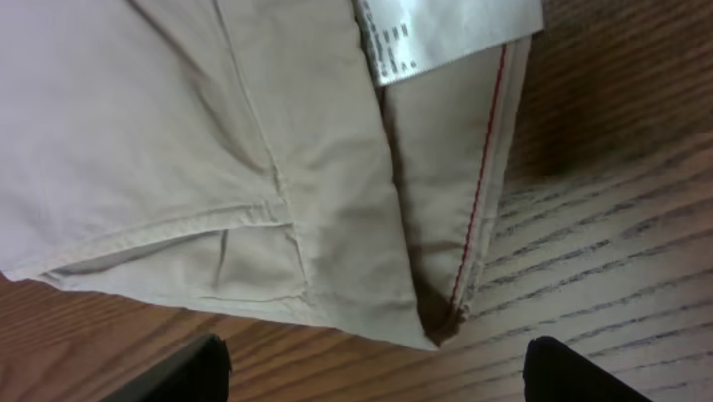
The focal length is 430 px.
Depth of the surface at (378, 368) from the viewer? (Unit: centimetres)
Answer:
17.7 centimetres.
Please tell me the depth of the surface at (609, 242) as seen from the camera. (Unit: centimetres)
Answer:
12.9 centimetres.
Measure the straight-line distance from the surface at (220, 33) to the surface at (609, 242). (Unit: centimetres)
Answer:
13.8 centimetres.
Quick one: depth of the surface at (455, 245)? (Unit: centimetres)
Answer:
14.4 centimetres.
